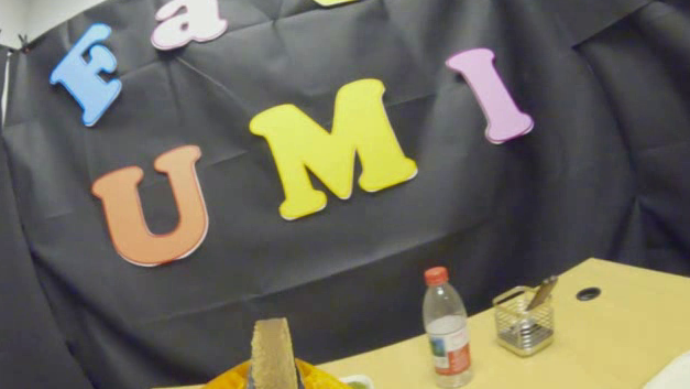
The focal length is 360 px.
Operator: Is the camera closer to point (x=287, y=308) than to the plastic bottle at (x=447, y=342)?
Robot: No.
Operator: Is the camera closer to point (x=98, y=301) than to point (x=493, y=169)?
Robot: Yes.
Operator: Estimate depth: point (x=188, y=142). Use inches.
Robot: 32.6 inches.
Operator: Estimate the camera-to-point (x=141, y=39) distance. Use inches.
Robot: 32.6 inches.
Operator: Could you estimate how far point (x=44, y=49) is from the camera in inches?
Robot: 30.3 inches.
